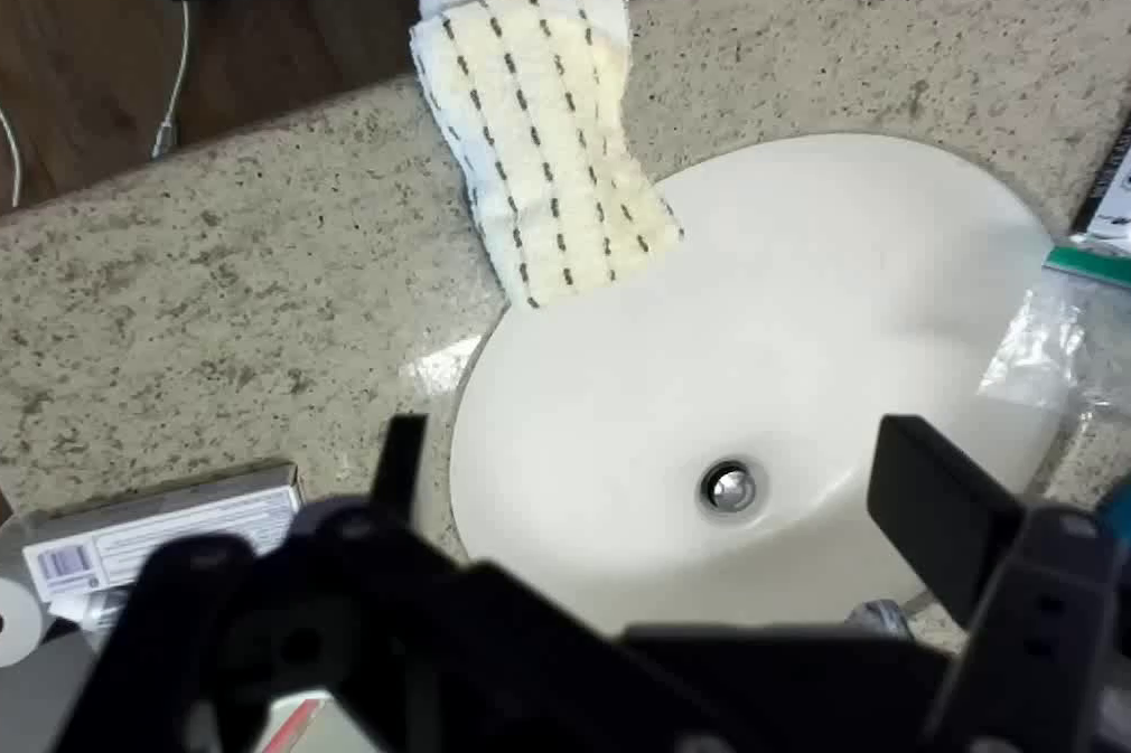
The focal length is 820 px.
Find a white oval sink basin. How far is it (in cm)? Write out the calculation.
Position in the image: (816, 320)
Edges: (462, 396), (982, 370)
Size in pixels = sqrt((982 - 462)^2 + (396 - 370)^2) = 521 px
Real size ≈ 33.5 cm
Depth = focal length * real size / size in pixels = 820 * 33.5 / 521 = 52.7 cm
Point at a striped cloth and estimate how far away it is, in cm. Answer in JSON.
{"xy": [523, 29], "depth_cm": 38.2}
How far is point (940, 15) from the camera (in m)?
0.455
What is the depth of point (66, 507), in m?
0.461
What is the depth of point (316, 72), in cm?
123.6
